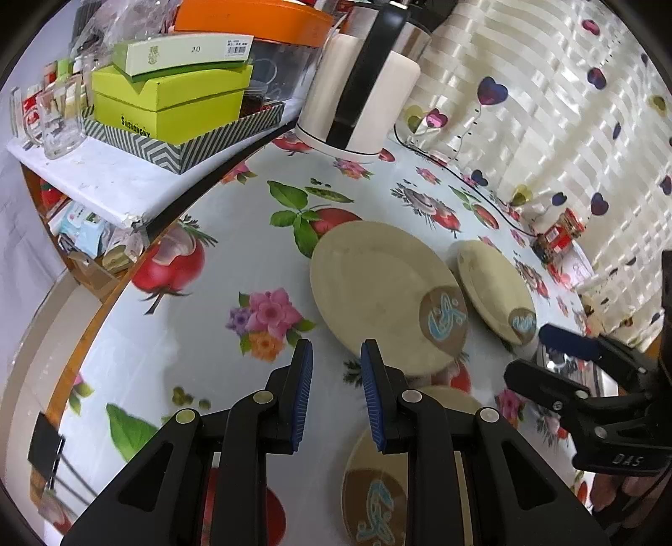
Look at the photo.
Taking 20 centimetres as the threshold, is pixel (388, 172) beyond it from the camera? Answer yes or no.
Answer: yes
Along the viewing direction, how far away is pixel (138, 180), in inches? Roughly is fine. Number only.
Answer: 8
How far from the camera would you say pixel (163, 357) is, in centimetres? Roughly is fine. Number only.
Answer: 13
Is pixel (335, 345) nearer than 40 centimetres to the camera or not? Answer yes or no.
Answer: yes
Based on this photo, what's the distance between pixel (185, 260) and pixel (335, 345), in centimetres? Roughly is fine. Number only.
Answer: 13
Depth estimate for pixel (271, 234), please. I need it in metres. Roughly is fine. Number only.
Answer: 0.22
